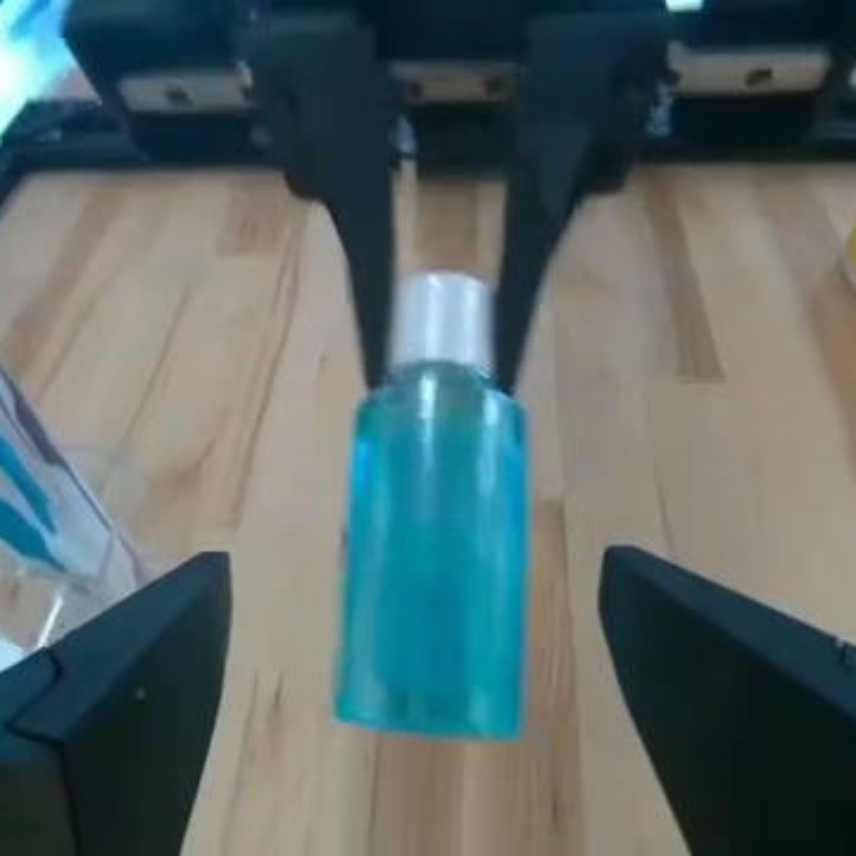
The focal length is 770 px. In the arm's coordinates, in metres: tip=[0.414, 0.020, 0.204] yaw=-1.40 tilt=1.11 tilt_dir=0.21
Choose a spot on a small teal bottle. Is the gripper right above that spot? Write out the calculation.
Small teal bottle: at (436, 526)
Going straight down, the gripper lands at: (432, 689)
Gap right in the picture ≈ 0.003 m
Gap up in the picture ≈ 0.026 m
Picture right, in the arm's axes = (cos(yaw), sin(yaw)) = (cos(-1.40), sin(-1.40)) = (0.170, -0.985)
Picture up, in the arm's axes = (-sin(yaw), cos(yaw)) = (0.985, 0.170)
Move = gap right × picture right + gap up × picture up = 0.003 × (0.170, -0.985) + 0.026 × (0.985, 0.170) = (0.026, 0.001) m
Goal = tip + move = (0.414, 0.020) + (0.026, 0.001) = (0.440, 0.021) m
Distance to move = √(0.026² + 0.001²) = 0.026 m
Lined up (within 0.02 m)? 0.026 ≥ 0.02, so no
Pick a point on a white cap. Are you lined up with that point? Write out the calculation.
White cap: at (441, 310)
Going straight down, the gripper lands at: (432, 689)
Gap right in the picture ≈ 0.007 m
Gap up in the picture ≈ 0.066 m
Picture right, in the arm's axes = (cos(yaw), sin(yaw)) = (cos(-1.40), sin(-1.40)) = (0.170, -0.985)
Picture up, in the arm's axes = (-sin(yaw), cos(yaw)) = (0.985, 0.170)
Move = gap right × picture right + gap up × picture up = 0.007 × (0.170, -0.985) + 0.066 × (0.985, 0.170) = (0.066, 0.004) m
Goal = tip + move = (0.414, 0.020) + (0.066, 0.004) = (0.480, 0.024) m
Distance to move = √(0.066² + 0.004²) = 0.066 m
Lined up (within 0.02 m)? 0.066 ≥ 0.02, so no
